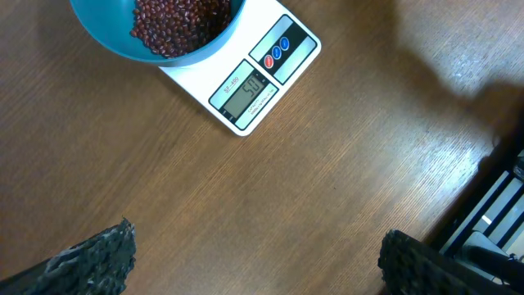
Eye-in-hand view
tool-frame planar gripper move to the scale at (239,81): left by 0.028 m; up by 0.004 m
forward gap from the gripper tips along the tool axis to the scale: 0.247 m
